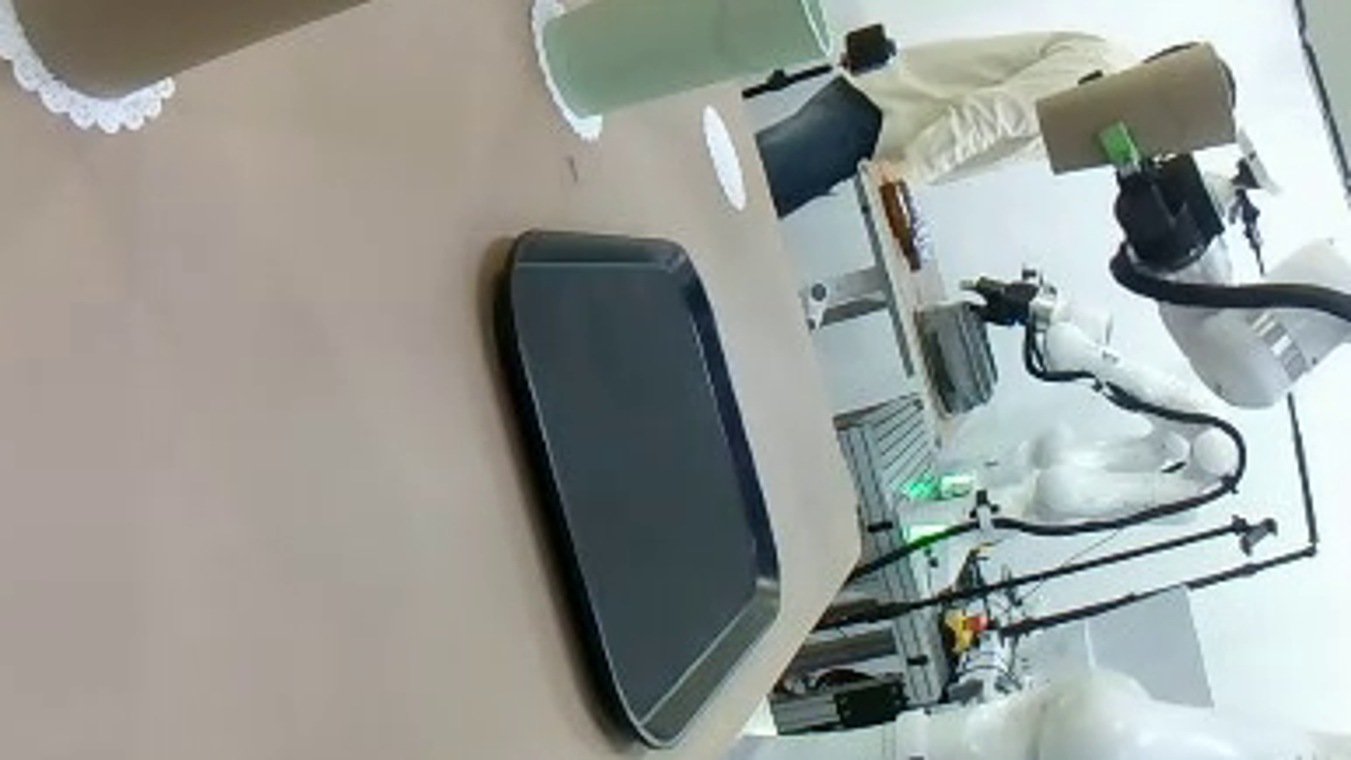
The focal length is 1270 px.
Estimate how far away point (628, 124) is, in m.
0.881
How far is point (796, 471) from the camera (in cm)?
113.1
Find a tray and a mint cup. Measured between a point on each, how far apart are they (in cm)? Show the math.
Tray: at (635, 478), depth ≈ 70.1 cm
Mint cup: at (694, 26), depth ≈ 70.0 cm
Difference across the image ≈ 25.9 cm
Depth difference = 70.1 − 70.0 = 0.1 cm
Straight-line distance = √(difference across the image² + depth difference²) = √(25.9² + 0.1²) = 25.9 cm
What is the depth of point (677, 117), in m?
1.020
